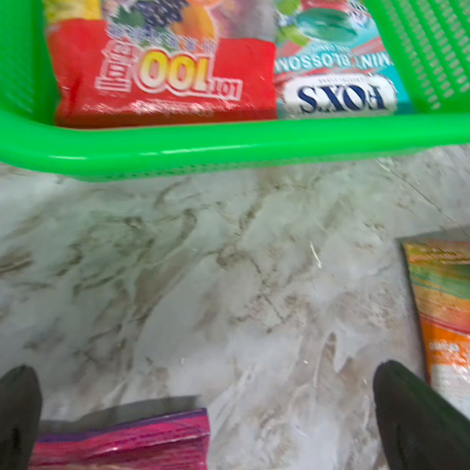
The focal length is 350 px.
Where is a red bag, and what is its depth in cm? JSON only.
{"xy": [158, 3], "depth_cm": 19.9}
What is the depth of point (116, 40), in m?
0.19
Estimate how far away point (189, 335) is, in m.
0.20
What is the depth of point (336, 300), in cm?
22.6
